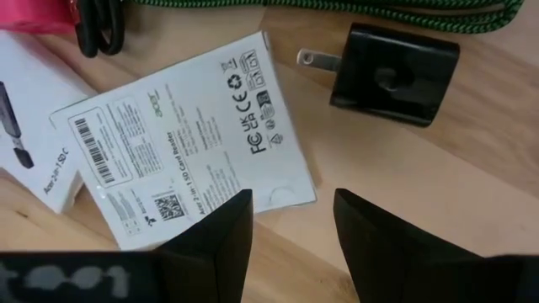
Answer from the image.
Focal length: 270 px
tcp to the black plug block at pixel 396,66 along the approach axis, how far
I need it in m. Only counting the approach direction, the black plug block at pixel 396,66 is forward of the fingertip plane by 0.005m.
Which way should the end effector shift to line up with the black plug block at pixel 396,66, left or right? To grasp the black plug block at pixel 396,66, the jaws have to slide right.
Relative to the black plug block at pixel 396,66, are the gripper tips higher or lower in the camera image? The gripper tips are lower in the camera image.
